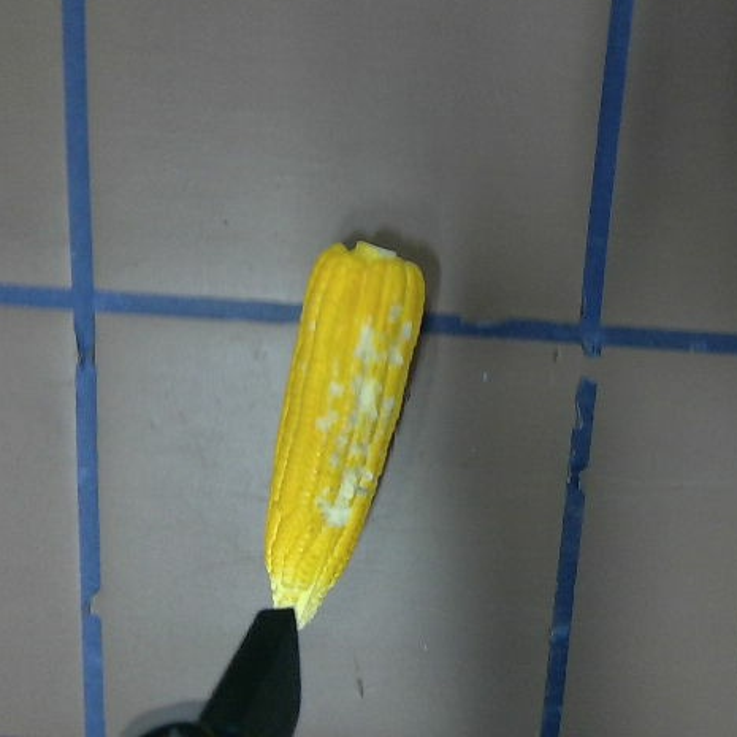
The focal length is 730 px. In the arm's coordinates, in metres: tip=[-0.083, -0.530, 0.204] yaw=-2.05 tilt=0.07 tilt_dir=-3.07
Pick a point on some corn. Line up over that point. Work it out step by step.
Corn: pixel (362, 317)
Where the gripper would land: (471, 406)
Offset right in the picture ~ -0.046 m
Offset up in the picture ~ 0.051 m
Picture right, in the arm's axes = (cos(yaw), sin(yaw)) = (cos(-2.05), sin(-2.05)) = (-0.461, -0.887)
Picture up, in the arm's axes = (-sin(yaw), cos(yaw)) = (0.887, -0.461)
Move = offset right * picture right + offset up * picture up = -0.046 * (-0.461, -0.887) + 0.051 * (0.887, -0.461) = (0.066, 0.017) m
New position = tip + move = (-0.083, -0.530) + (0.066, 0.017) = (-0.017, -0.513) m
Distance to move = sqrt(0.066**2 + 0.017**2) = 0.068 m
Lined up before the move (within 0.02 m)? 0.068 >= 0.02, so no
